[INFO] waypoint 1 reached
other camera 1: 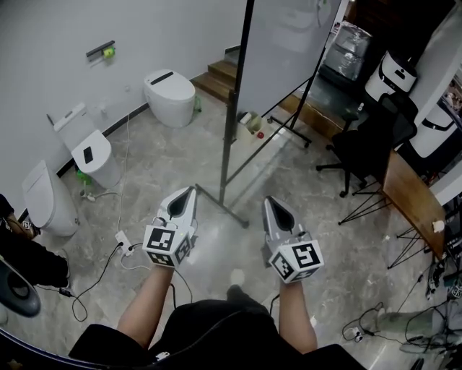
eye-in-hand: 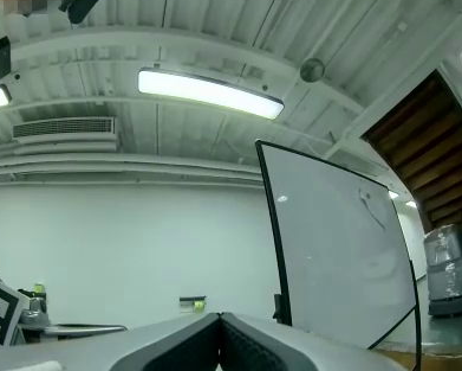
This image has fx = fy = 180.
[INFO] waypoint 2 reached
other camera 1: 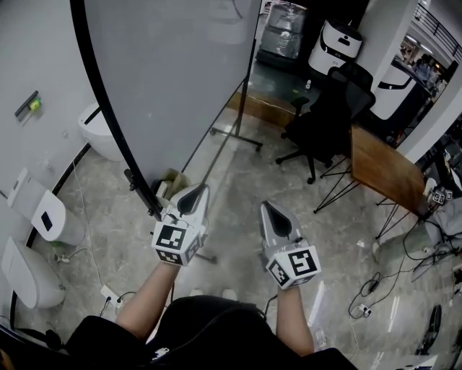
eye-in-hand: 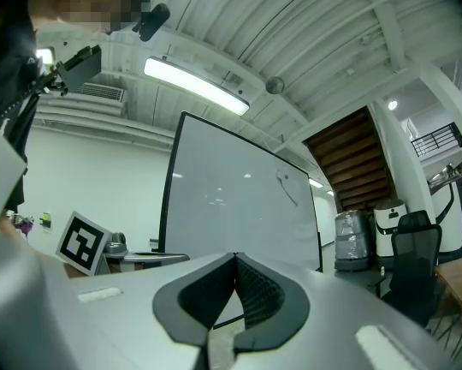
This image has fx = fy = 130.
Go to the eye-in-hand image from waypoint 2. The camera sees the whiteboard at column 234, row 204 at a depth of 0.56m.
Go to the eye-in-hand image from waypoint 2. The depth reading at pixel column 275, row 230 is 0.66m.
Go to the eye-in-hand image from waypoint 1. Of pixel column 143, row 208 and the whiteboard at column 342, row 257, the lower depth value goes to the whiteboard at column 342, row 257.
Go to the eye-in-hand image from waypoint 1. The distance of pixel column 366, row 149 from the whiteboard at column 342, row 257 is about 2.27m.
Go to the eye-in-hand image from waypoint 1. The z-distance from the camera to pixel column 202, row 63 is 1.46m.
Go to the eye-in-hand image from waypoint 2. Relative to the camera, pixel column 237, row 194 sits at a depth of 0.59m.
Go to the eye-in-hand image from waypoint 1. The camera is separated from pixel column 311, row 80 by 1.29m.
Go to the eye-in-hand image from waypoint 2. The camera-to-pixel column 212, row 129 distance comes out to 0.62m.
